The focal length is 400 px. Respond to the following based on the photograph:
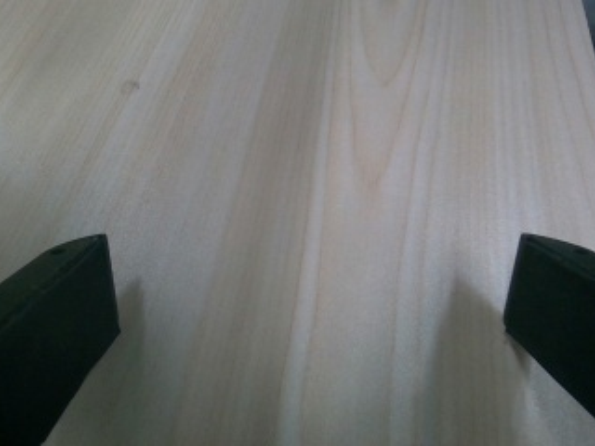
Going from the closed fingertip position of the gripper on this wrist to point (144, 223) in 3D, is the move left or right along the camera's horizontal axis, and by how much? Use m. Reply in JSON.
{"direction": "left", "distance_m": 0.043}

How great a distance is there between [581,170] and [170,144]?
0.121 metres

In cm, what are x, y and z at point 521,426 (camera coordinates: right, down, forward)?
(4.8, 4.4, 9.0)

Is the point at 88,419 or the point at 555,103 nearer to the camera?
the point at 88,419

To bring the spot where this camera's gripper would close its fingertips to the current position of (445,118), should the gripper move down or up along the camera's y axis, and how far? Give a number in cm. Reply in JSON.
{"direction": "up", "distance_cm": 3.9}

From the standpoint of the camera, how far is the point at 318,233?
0.107 metres

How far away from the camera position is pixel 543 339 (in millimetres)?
77

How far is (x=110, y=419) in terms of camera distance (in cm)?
8.4

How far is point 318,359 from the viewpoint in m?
0.093

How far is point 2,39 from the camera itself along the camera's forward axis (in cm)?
13.2

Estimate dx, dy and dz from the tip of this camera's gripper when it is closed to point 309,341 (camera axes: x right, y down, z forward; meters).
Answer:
(0.000, 0.021, -0.018)

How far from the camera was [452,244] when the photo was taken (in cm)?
10.9

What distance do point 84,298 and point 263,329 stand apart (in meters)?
0.041

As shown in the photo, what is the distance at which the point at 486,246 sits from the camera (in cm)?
10.9

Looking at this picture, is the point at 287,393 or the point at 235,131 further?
the point at 235,131

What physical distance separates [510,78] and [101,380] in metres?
0.150

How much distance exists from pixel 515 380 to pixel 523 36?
0.118 meters

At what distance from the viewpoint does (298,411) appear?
88 mm

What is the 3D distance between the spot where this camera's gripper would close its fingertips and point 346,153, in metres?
0.030

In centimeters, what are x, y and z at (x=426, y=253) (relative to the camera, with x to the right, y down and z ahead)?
(3.3, 0.8, 10.7)

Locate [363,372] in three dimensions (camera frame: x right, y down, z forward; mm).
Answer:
(15, 34, 93)

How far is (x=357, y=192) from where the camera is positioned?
11.4 centimetres

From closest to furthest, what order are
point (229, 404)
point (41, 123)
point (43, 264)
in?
point (43, 264)
point (229, 404)
point (41, 123)

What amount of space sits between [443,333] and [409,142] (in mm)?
56

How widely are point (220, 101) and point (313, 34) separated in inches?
1.71

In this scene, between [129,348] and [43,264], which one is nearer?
[43,264]

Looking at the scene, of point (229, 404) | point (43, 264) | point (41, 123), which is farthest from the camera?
point (41, 123)
